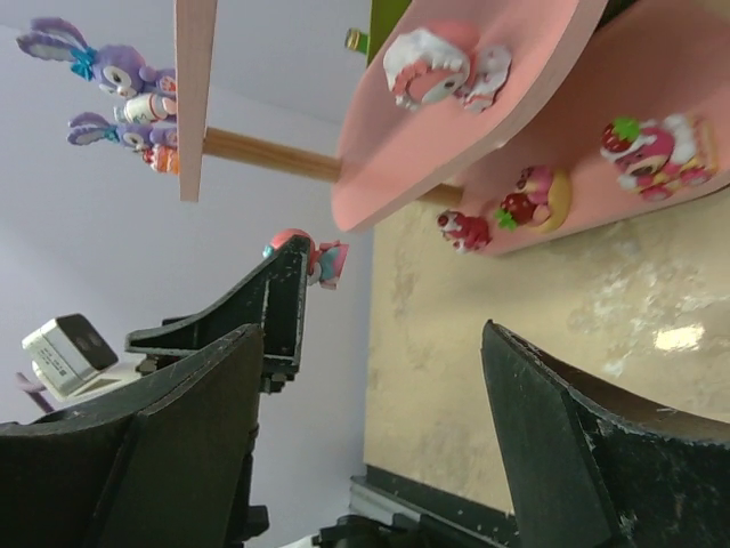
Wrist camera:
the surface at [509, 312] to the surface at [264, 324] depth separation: 23.1 cm
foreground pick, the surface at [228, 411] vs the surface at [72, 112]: the surface at [228, 411]
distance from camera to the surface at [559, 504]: 8.7 cm
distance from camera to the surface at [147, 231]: 79.9 cm
